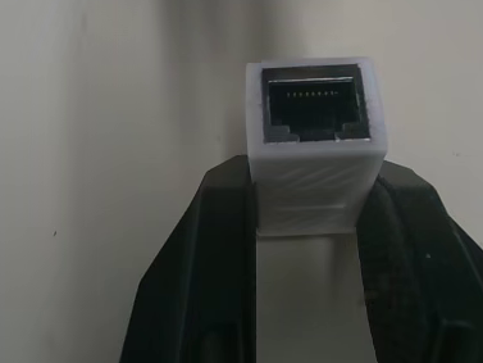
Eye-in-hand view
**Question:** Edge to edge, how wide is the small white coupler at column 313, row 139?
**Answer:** 0.021 m

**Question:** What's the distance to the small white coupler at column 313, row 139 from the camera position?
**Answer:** 0.078 m

